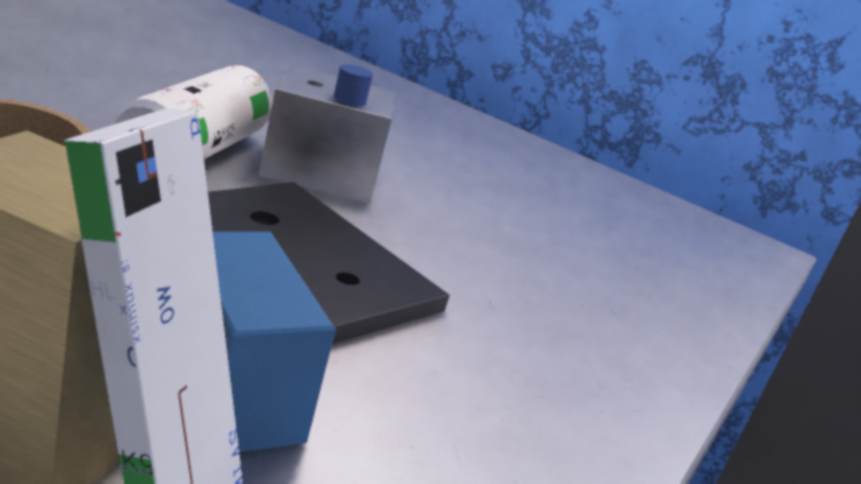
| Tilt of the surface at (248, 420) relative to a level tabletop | 90 degrees |
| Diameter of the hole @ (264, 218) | 1.8 centimeters |
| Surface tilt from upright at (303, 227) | 90 degrees |
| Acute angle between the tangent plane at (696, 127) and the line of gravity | 0 degrees |
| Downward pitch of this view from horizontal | 25 degrees |
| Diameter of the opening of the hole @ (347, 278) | 1.4 centimeters |
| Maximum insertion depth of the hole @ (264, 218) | 0.6 centimeters |
